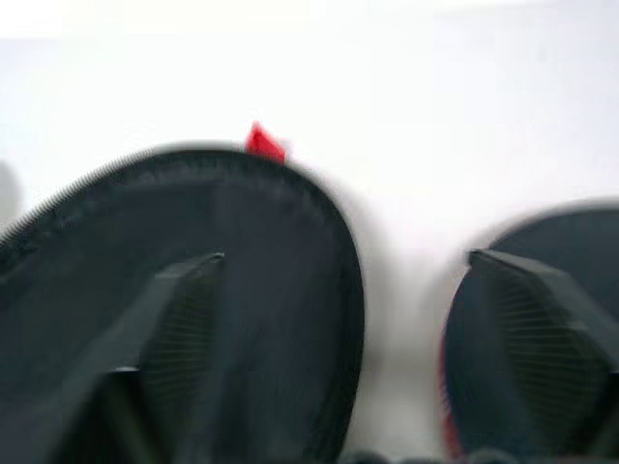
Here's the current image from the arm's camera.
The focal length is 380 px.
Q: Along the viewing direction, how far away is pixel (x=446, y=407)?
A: 13.0 centimeters
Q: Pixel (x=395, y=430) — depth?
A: 13.6 centimeters
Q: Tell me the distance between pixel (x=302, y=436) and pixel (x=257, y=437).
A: 1.4 centimeters
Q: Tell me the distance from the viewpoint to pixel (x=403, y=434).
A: 13.4 centimeters
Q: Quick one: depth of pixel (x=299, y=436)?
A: 12.0 centimeters
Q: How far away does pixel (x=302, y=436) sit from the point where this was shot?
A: 12.0 centimeters
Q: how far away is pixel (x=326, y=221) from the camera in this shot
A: 17.6 centimeters
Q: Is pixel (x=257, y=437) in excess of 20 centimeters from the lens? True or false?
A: False
